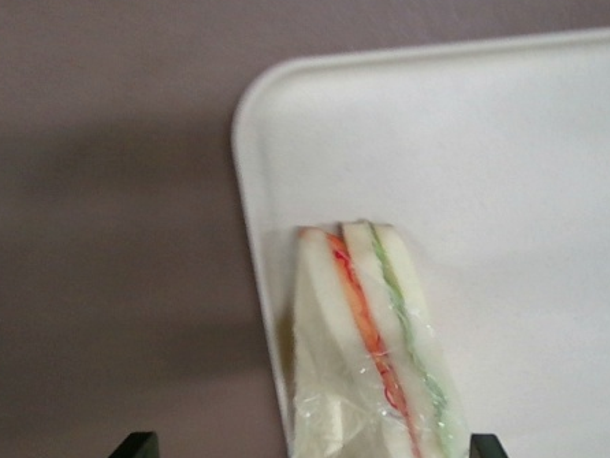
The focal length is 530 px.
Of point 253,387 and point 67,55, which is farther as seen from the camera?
point 253,387

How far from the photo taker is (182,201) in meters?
0.253

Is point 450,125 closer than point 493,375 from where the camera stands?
Yes

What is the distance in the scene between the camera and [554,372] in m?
0.283

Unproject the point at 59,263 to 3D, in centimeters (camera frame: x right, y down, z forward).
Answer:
(-11.4, 1.7, 25.9)

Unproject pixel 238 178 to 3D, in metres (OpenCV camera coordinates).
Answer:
(-0.030, -0.023, 0.249)

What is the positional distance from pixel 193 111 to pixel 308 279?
0.090m

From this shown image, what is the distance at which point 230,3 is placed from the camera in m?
0.231

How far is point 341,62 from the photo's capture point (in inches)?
9.28

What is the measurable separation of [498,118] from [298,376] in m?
0.158

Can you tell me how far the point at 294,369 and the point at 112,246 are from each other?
10.5 cm

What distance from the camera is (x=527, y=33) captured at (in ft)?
0.776

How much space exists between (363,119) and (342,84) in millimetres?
18

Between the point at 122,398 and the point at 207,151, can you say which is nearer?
the point at 207,151

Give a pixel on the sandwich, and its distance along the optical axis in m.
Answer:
[375,388], 0.209 m

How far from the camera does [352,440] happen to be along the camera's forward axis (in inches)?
8.33

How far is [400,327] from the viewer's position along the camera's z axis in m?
0.228

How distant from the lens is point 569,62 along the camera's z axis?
23.9 centimetres
